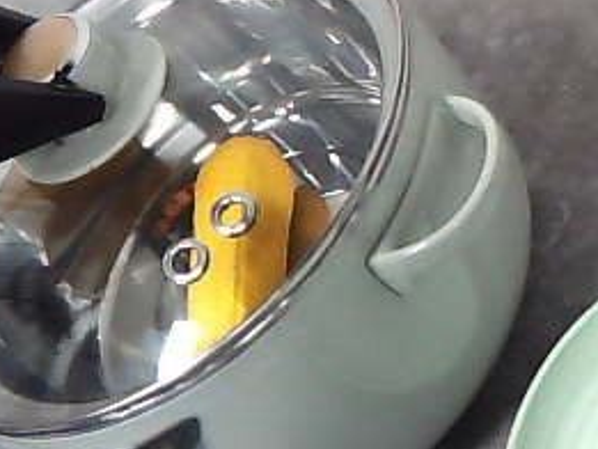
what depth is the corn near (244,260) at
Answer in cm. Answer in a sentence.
From the viewpoint of this photo, the corn near (244,260) is 42.5 cm away.
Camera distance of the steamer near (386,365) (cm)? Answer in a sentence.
The depth of the steamer near (386,365) is 37.6 cm.
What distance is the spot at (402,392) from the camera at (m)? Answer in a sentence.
Relative to the camera, the spot at (402,392) sits at a depth of 0.387 m.
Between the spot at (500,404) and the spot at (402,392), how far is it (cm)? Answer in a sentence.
Between the spot at (402,392) and the spot at (500,404), the distance is 7.1 cm.
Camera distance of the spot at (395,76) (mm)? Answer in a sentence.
From where the picture was taken, the spot at (395,76) is about 368 mm away.
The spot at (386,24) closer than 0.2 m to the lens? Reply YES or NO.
NO
